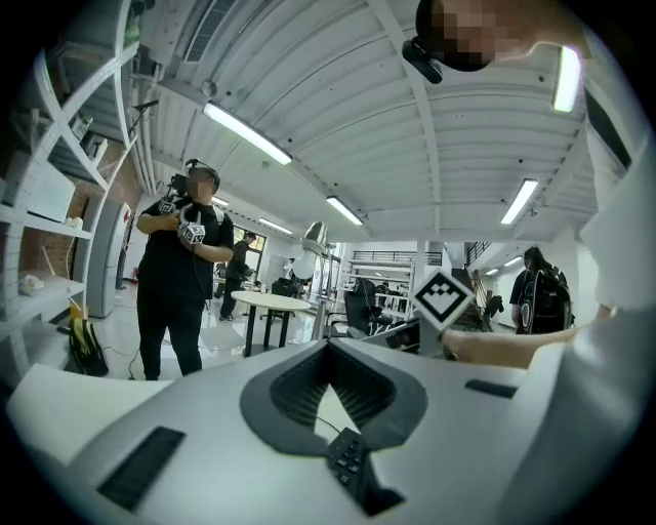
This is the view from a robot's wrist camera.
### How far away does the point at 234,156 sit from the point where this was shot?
7.1 feet

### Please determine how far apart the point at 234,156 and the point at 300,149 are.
4.2 feet

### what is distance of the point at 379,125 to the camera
4.7 feet

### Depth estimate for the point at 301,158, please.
7.2 feet

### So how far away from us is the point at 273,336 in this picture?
7.8 feet

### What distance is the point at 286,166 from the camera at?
7.0 feet

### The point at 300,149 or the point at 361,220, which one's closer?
The point at 300,149

